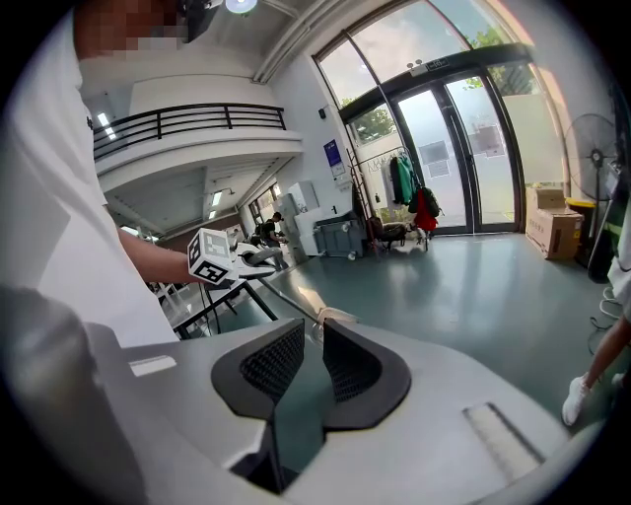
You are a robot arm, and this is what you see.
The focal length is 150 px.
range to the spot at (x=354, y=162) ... 222 cm.
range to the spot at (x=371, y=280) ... 155 cm.
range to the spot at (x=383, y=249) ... 218 cm.
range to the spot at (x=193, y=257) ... 21 cm.
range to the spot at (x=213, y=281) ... 25 cm.
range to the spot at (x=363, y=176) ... 211 cm.
